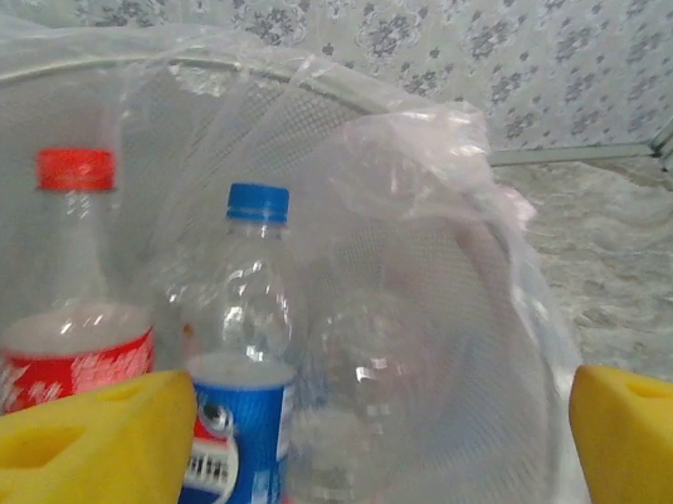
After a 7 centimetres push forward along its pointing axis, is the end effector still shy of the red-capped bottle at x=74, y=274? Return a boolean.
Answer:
True
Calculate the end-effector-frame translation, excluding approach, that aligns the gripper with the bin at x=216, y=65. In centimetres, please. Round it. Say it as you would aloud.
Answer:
Left: seven centimetres and up: four centimetres.
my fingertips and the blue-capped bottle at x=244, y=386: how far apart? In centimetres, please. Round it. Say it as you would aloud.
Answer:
Sixteen centimetres.
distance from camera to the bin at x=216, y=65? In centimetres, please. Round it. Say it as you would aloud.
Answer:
Twenty-two centimetres.
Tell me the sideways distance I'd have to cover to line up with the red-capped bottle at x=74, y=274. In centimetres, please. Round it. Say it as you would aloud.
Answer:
Left: fourteen centimetres.
